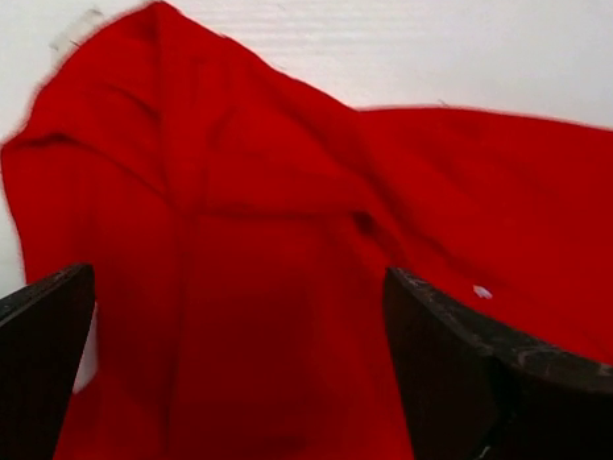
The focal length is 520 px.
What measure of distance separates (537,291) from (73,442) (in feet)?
0.663

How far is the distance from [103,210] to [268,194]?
0.220 feet

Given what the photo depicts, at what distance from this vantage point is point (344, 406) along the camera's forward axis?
215 millimetres

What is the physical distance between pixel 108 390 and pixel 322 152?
0.424ft

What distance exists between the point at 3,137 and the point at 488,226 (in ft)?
0.673

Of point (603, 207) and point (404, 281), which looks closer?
point (404, 281)

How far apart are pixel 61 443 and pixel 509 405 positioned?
0.183m

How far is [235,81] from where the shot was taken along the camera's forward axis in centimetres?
20.3

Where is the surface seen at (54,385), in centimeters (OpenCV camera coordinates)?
(-6.0, 3.7, 11.8)

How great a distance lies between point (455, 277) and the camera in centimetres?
22.7

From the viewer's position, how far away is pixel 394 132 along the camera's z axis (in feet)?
0.718

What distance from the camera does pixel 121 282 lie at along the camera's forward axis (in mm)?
202

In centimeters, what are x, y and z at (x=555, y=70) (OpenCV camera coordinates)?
(11.1, -7.2, 24.1)

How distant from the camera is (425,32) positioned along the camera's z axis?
0.231 m

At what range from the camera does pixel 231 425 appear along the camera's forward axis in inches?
8.21

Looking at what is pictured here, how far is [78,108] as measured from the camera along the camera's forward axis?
0.633 feet

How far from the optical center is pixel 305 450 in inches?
8.38

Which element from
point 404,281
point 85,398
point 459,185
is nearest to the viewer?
point 404,281

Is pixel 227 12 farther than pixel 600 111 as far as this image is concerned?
No

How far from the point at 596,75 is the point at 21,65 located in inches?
9.89

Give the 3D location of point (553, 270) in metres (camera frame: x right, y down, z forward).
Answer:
(0.105, 0.017, 0.232)

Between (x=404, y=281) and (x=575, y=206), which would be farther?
(x=575, y=206)

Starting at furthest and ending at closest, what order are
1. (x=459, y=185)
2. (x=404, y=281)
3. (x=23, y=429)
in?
(x=459, y=185), (x=404, y=281), (x=23, y=429)
